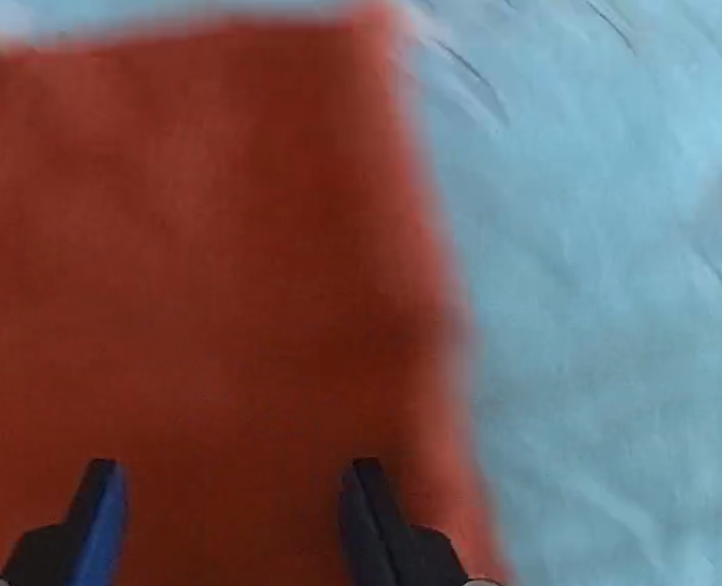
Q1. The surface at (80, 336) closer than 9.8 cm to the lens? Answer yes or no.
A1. No.

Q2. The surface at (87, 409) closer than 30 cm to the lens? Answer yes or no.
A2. Yes.

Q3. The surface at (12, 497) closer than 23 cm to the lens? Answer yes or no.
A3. Yes.

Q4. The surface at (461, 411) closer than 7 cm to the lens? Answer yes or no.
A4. No.

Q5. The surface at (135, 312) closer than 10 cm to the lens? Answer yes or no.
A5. No.

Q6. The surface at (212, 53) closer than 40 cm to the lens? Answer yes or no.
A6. Yes.

